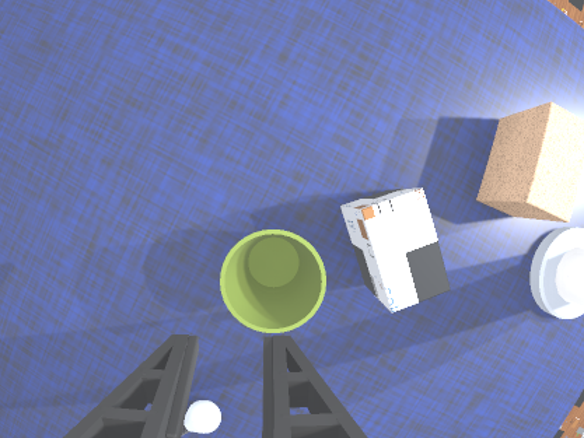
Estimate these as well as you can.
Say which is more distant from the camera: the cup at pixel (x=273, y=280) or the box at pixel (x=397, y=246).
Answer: cup
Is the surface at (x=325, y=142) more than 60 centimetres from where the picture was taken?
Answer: no
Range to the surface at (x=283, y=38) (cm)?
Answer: 36.4
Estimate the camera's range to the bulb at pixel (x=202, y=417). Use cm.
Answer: 35.0
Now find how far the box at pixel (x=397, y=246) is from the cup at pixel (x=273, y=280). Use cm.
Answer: 12.6
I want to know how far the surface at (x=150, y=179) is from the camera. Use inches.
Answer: 14.4
